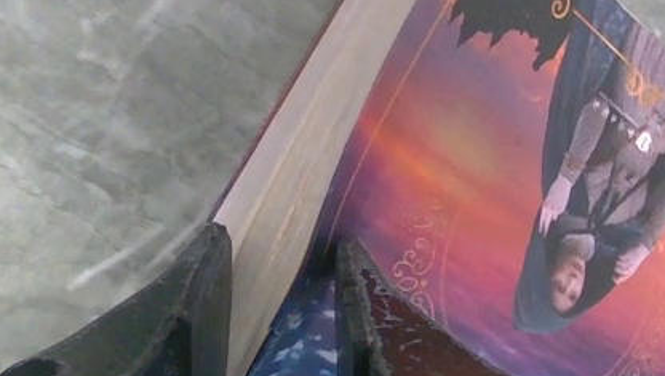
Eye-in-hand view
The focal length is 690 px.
The spot at (288, 4) is at a depth of 163 mm.
Measured from the camera, the spot at (141, 154) is 154 mm away.
Of the spot at (224, 0) and the spot at (649, 143), the more remote from the camera is the spot at (649, 143).
The vector from the spot at (123, 200) to the spot at (125, 268) has a length of 15 mm.
The picture puts the spot at (125, 268) at a depth of 157 mm.
